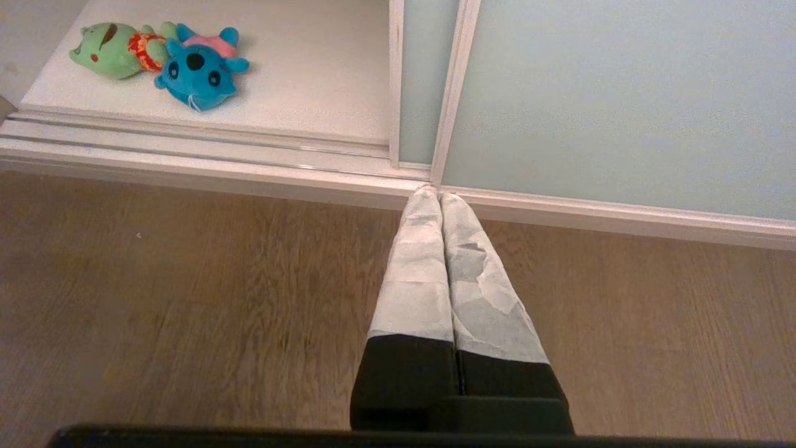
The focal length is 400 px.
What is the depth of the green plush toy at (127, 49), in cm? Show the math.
Physical size: about 17.3 cm
Edges: (69, 51), (165, 49)
Apparent size = sqrt((165 - 69)^2 + (51 - 49)^2) = 96 px
Distance from the camera = focal length * physical size / apparent size = 400 * 17.3 / 96 = 72.1 cm
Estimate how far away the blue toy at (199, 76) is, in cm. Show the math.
Physical size: about 12.0 cm
Edges: (189, 106), (210, 46)
Apparent size = sqrt((210 - 189)^2 + (106 - 46)^2) = 64 px
Distance from the camera = focal length * physical size / apparent size = 400 * 12.0 / 64 = 75.0 cm
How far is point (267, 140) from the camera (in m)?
0.79
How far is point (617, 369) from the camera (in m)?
0.71
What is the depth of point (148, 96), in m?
0.81
